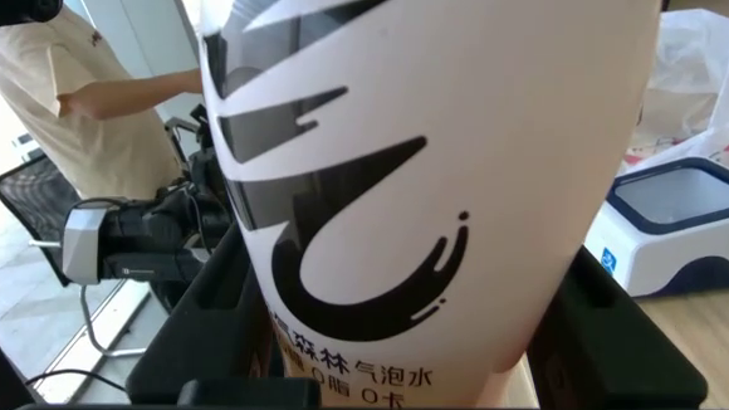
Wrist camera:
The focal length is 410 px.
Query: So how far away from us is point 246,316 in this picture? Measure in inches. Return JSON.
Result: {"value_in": 3.1}
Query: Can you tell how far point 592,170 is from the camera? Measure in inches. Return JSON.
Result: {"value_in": 2.4}
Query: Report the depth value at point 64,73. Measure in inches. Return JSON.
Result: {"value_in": 41.0}
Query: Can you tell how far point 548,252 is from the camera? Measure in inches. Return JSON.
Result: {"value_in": 2.7}
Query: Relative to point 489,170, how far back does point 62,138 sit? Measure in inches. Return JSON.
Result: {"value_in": 41.5}
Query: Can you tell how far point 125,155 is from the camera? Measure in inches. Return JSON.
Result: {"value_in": 47.1}
